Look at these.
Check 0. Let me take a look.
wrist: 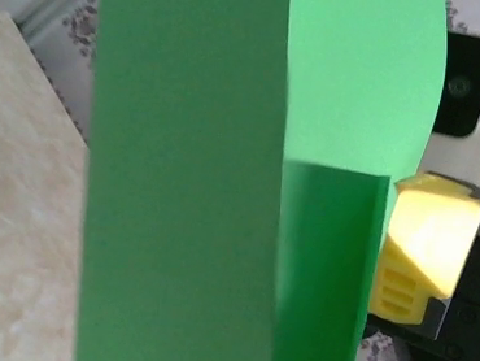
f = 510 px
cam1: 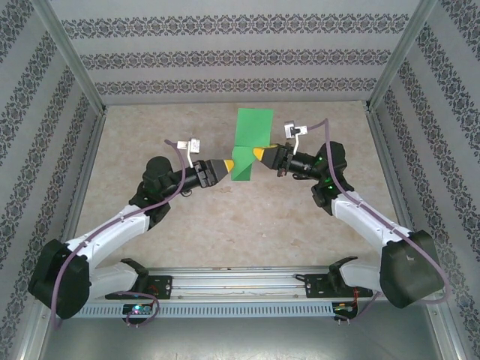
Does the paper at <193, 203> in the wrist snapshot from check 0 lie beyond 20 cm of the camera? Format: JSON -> {"value": false}
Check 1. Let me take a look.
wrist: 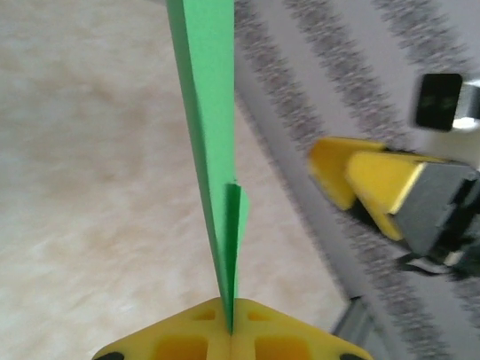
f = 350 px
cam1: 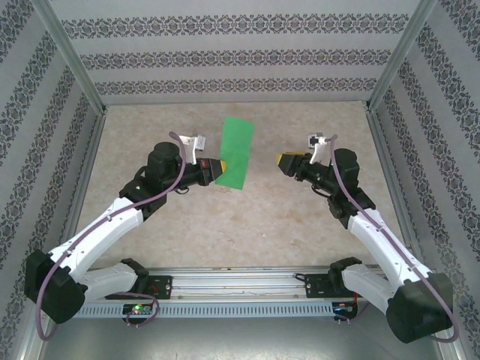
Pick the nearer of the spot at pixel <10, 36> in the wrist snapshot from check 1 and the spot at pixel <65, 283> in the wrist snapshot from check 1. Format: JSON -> {"value": "spot at pixel <65, 283> in the wrist snapshot from check 1"}
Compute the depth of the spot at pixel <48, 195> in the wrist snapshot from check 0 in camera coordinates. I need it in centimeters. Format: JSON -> {"value_cm": 58.0}
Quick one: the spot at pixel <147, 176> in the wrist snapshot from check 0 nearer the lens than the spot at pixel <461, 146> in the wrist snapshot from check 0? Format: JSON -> {"value": true}
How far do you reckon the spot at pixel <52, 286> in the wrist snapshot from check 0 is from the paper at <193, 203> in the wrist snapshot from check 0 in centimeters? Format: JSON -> {"value_cm": 44.9}
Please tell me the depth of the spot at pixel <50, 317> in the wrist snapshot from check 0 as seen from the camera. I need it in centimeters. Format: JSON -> {"value_cm": 46.6}
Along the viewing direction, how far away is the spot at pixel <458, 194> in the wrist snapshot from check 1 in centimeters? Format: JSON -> {"value_cm": 22.1}
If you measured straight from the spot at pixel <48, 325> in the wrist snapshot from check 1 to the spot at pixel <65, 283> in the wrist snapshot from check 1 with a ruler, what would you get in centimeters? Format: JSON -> {"value_cm": 4.0}
